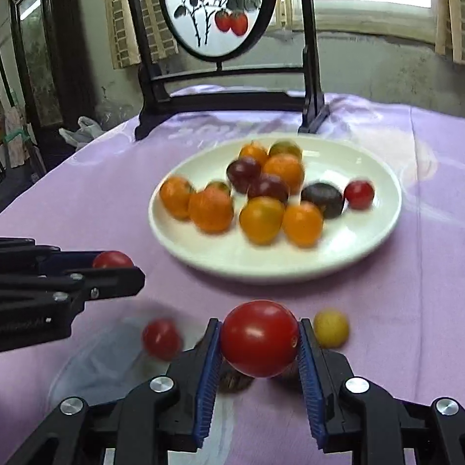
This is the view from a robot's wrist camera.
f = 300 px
Suppose a lens blur is added that grows stronger with distance from the camera. Which of the small yellow fruit seen at (331, 325) or the red tomato seen at (259, 334) would be less blurred? the red tomato
With the least rotation, the arm should get the small yellow fruit seen at (331, 325) off the edge of the image. Should the camera yaw left or right? left
Suppose the right side of the image were blacked out. Would the part of the white plate seen at (350, 236) be hidden? yes
If this photo were flipped top to bottom, would the small yellow fruit seen at (331, 325) appear to the left or right of the red tomato seen at (259, 334)? right
